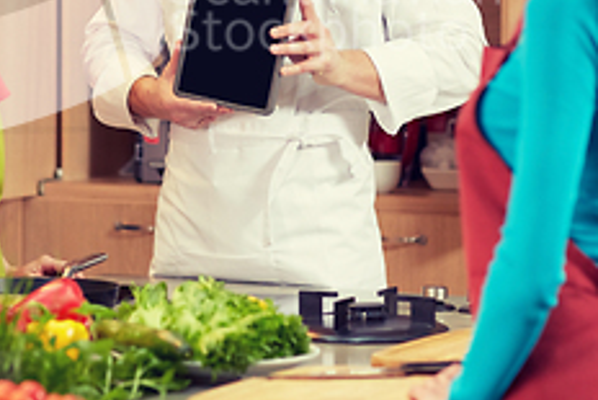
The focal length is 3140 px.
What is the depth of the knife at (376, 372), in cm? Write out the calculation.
Edge pixels: (273, 373), (457, 365)
Actual size across the view ≈ 28.0 cm
Size in the image = √((457 − 273)² + (373 − 365)²) = 184 px
Distance = focal length × actual size / size in the image = 3140 × 28.0 / 184 = 477.8 cm
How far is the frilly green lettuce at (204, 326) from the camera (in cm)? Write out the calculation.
Edge pixels: (135, 288), (309, 352)
Actual size across the view ≈ 28.4 cm
Size in the image = √((309 − 135)² + (352 − 288)²) = 185 px
Distance = focal length × actual size / size in the image = 3140 × 28.4 / 185 = 482.0 cm
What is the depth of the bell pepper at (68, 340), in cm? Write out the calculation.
Edge pixels: (47, 321), (86, 341)
Actual size across the view ≈ 6.5 cm
Size in the image = √((86 − 47)² + (341 − 321)²) = 44 px
Distance = focal length × actual size / size in the image = 3140 × 6.5 / 44 = 463.9 cm
